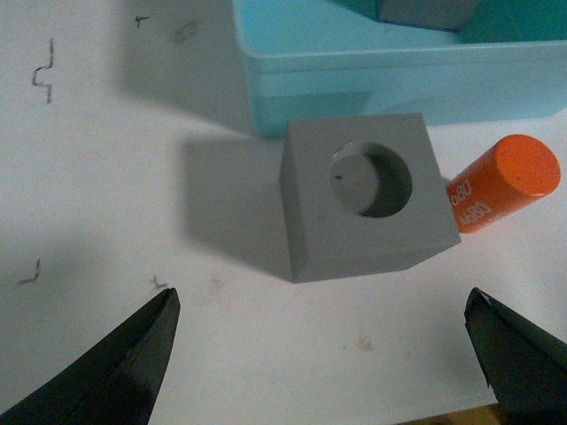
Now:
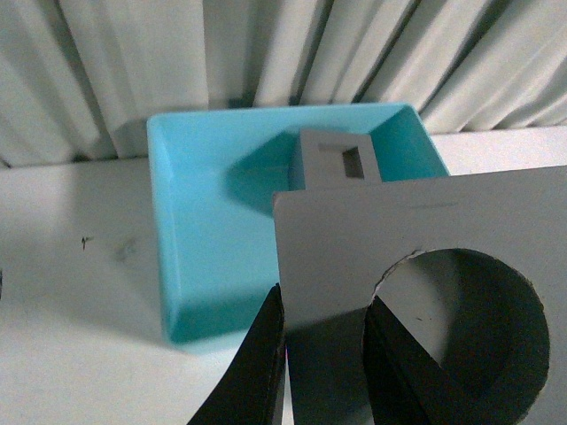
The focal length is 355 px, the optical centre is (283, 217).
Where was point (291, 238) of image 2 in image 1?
moved
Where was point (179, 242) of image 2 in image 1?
[244, 28]
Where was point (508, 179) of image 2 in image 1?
moved
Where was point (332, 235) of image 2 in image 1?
moved
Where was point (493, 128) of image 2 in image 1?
out of view
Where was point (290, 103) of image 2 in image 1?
out of view
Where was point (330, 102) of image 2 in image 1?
out of view
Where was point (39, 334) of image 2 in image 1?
[97, 102]
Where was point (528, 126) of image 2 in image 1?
out of view
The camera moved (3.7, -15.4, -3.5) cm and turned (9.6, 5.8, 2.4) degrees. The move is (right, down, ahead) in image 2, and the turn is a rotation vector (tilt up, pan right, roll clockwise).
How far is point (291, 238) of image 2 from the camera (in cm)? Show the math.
Same point in image 1: it moved, so can't triangulate
Estimated depth ≈ 9.0 cm
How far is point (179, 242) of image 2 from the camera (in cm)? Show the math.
Same point in image 1: (244, 28)
Lens distortion: small
Without the rotation = (244, 28) rotated by (-9.6, -5.8, -2.4) degrees = (205, 99)
Parallax in y = 99 - 242 = -143 px
Pixels from centre = 99 - 217 = -118 px
Depth = (focal length · move down - pixels from centre · move ahead) / parallax = (355 · (-15.4) - (-118) · (-3.5)) / (-143) = (-5467 - 413) / (-143) = -5880 / (-143) = 41.1 cm
